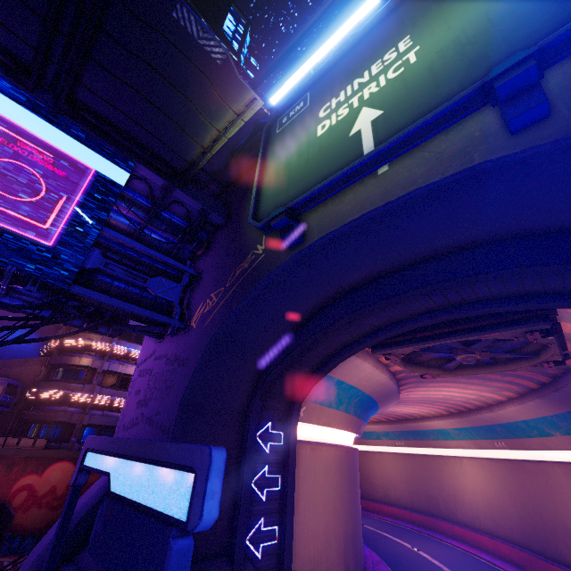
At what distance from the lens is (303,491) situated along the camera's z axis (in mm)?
11953

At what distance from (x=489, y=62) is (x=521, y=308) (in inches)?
239

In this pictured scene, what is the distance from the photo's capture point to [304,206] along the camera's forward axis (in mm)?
7262

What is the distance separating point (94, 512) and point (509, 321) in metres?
14.1

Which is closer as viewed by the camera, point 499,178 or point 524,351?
point 499,178

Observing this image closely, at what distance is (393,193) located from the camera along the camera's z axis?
6.07 meters

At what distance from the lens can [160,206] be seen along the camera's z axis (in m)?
10.2

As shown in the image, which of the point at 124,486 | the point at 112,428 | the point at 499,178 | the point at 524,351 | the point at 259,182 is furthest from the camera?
the point at 112,428

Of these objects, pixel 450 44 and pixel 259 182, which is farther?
pixel 259 182

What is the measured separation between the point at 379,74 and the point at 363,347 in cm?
838

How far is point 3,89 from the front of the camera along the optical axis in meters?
7.08

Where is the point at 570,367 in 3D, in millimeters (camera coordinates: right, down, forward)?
(13362, 3827, 13383)

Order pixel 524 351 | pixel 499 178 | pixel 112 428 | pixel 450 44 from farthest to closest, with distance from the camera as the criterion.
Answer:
pixel 112 428 → pixel 524 351 → pixel 450 44 → pixel 499 178

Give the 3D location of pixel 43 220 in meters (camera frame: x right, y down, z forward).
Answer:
(-6.41, -1.71, 7.55)

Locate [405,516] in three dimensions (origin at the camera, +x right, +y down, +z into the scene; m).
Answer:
(15.35, 29.51, 36.53)

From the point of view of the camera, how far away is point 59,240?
7.77m

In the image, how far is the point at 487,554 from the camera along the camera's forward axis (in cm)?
2600

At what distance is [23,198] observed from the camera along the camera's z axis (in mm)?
7301

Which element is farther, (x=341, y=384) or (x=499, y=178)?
(x=341, y=384)

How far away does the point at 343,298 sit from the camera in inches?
361

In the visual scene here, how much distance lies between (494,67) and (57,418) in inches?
1317

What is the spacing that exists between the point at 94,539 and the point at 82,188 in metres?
8.18

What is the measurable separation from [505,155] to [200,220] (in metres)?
9.38
